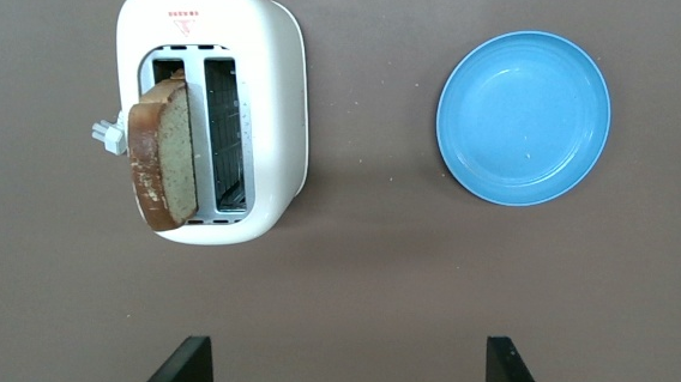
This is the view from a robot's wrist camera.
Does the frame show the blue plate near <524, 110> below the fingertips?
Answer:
no
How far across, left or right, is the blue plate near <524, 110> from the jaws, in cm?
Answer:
17.7 cm to the right
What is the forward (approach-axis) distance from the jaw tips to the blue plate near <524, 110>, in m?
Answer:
around 0.386 m
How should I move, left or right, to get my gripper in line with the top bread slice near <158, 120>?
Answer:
left
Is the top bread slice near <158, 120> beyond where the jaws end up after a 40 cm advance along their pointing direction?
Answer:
no
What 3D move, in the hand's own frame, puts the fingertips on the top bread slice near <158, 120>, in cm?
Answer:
14.2 cm to the left, then 8.3 cm up, then 16.1 cm forward
